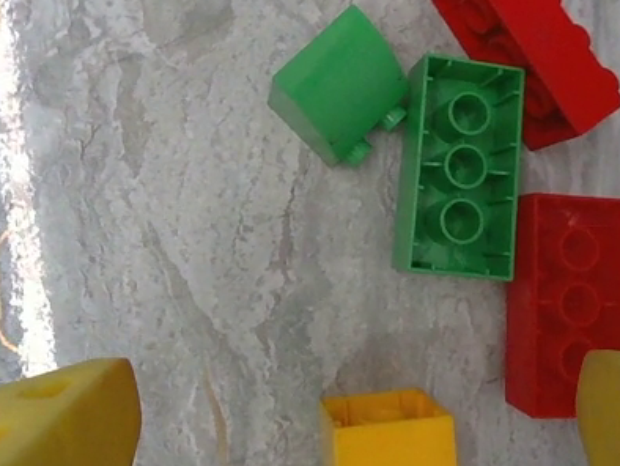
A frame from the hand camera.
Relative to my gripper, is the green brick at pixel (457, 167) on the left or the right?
Right
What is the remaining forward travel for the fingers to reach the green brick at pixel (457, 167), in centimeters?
9.8 centimeters
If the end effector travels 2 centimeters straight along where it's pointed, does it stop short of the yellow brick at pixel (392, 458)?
Yes
